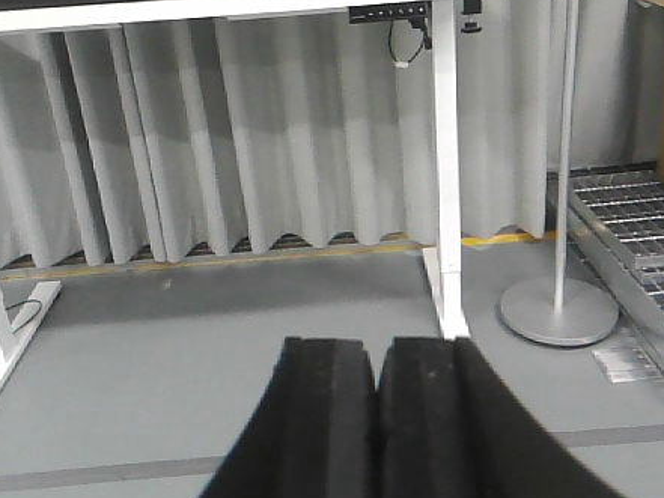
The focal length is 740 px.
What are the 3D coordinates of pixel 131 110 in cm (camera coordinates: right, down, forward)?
(-52.2, -36.3, 196.6)

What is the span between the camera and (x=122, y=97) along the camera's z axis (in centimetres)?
195.0

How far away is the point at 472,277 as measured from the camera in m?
2.01

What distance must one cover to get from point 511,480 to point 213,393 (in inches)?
64.07

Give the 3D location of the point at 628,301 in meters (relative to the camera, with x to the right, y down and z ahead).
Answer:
(0.685, 0.122, 1.707)

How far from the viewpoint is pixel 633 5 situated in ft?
6.64

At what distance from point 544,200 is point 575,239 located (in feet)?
0.50

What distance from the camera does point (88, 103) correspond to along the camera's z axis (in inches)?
76.84

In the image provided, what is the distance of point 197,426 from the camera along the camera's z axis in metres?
1.57

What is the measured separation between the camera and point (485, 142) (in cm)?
201.2

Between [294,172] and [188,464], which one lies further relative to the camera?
[294,172]

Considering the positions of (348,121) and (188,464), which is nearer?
(188,464)

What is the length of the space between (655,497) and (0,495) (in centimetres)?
116.9

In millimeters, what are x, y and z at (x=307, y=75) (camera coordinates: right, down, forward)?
(-65, -457, 1944)

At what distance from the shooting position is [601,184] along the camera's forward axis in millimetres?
2001

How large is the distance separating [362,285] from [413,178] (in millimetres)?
333

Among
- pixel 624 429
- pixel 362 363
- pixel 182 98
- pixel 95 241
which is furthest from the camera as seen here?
pixel 95 241

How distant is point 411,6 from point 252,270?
112.0cm

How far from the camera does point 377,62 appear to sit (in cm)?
193.9

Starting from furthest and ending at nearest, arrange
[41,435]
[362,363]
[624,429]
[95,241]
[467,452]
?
[95,241] → [41,435] → [624,429] → [362,363] → [467,452]

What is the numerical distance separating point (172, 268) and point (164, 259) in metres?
0.04

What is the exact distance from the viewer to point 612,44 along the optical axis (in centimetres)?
207.1

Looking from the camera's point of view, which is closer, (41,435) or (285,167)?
(41,435)
